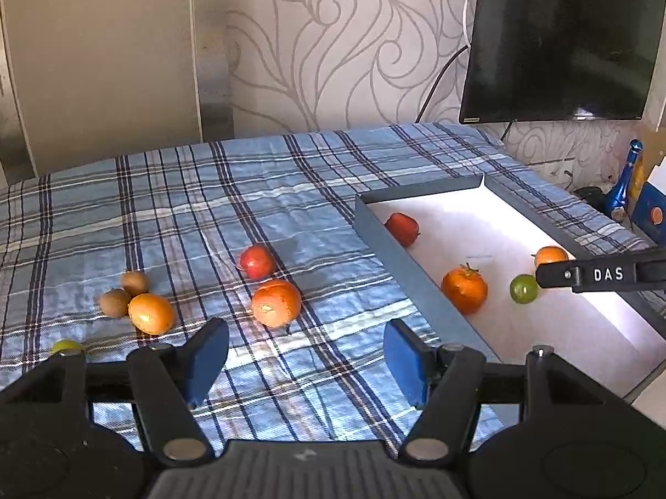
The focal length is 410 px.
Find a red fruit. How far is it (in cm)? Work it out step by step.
Pixel: (257, 262)
Opposite edges: (242, 271), (271, 255)
Span in the image = sqrt((271 - 242)^2 + (271 - 255)^2) = 33 px
Real span ≈ 2.9 cm
Distance = focal length * real span / span in the image = 410 * 2.9 / 33 = 36.0 cm
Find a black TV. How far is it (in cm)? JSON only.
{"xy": [560, 20], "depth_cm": 70.5}
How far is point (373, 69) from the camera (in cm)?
72.9
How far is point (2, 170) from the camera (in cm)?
51.2
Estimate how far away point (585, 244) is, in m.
0.403
